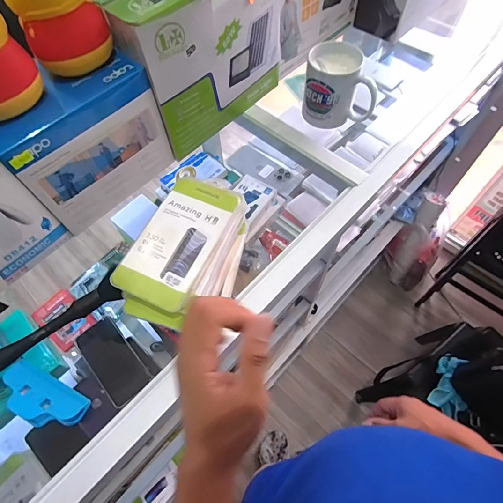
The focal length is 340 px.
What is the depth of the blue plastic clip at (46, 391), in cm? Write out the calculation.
Edge pixels: (3, 372), (80, 420)
Physical span ≈ 9.9 cm
Span in the image = √((80 − 3)² + (420 − 372)²) = 91 px
Distance from the camera = focal length × physical span / span in the image = 340 × 9.9 / 91 = 37.0 cm
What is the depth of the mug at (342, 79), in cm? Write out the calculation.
Edge pixels: (337, 40), (337, 127)
Physical span ≈ 13.5 cm
Span in the image = 127 − 40 = 87 px
Distance from the camera = focal length × physical span / span in the image = 340 × 13.5 / 87 = 52.8 cm
